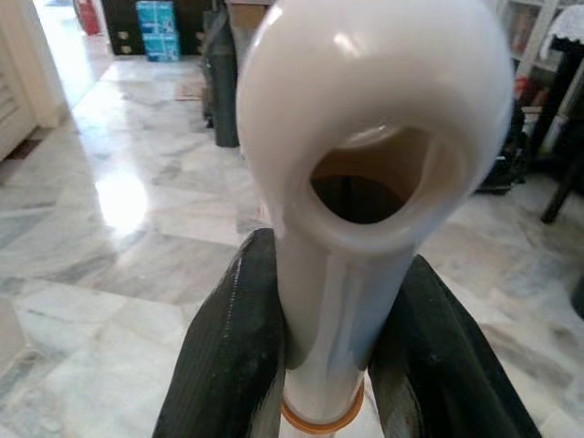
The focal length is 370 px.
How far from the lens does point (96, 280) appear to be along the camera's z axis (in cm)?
115.0

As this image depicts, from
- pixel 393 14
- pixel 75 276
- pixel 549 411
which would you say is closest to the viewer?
pixel 393 14

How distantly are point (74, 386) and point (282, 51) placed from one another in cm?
107.0

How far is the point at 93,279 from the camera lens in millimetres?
1153

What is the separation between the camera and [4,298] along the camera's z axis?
42.26 inches

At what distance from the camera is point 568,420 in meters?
0.881

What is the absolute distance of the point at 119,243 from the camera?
130.1 cm

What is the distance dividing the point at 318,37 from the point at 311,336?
48 mm

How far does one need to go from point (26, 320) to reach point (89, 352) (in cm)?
23.1

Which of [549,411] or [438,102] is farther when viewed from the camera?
[549,411]

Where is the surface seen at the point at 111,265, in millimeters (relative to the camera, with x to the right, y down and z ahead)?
(-604, 157, 1210)

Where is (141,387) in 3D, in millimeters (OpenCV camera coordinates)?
(-371, 408, 884)

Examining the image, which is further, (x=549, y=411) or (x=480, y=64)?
(x=549, y=411)

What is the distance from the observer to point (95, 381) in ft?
2.920

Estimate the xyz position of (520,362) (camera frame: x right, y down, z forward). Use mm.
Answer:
(600, 391, 993)

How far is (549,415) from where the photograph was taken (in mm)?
884

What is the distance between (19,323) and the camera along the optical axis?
3.305 ft

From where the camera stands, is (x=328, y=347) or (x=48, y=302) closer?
(x=328, y=347)

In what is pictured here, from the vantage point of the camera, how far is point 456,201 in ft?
0.215

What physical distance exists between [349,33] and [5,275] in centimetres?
143.9

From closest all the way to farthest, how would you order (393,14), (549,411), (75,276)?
1. (393,14)
2. (549,411)
3. (75,276)

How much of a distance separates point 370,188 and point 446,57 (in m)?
0.023

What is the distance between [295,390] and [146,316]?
3.538ft
